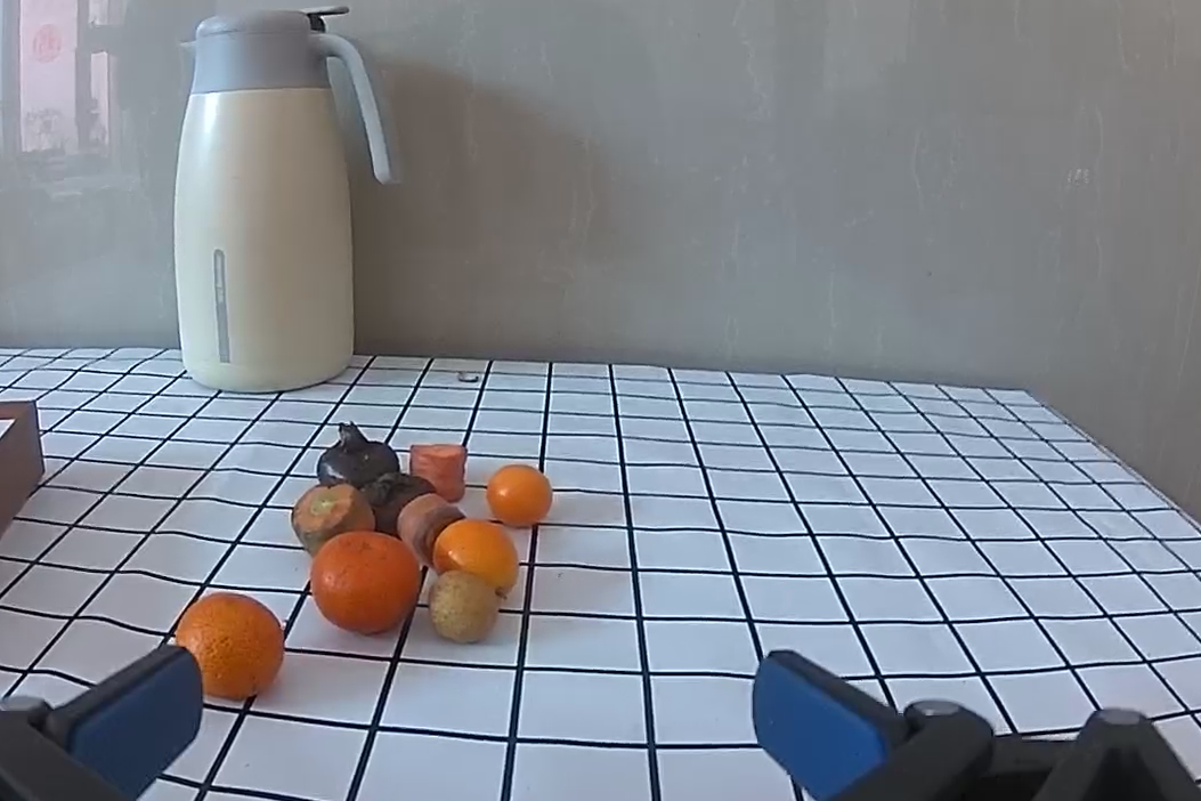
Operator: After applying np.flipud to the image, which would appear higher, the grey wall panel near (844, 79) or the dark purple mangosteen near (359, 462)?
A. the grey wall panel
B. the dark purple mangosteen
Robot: B. the dark purple mangosteen
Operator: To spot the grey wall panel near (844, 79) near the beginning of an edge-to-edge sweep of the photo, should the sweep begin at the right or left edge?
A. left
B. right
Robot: B. right
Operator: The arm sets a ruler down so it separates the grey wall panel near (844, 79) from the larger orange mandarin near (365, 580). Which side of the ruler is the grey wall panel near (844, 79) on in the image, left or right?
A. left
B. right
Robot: B. right
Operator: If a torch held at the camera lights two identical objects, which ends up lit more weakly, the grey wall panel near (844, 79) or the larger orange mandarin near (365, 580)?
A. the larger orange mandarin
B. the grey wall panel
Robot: B. the grey wall panel
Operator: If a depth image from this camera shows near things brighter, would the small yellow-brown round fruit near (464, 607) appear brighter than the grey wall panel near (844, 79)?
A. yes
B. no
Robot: A. yes
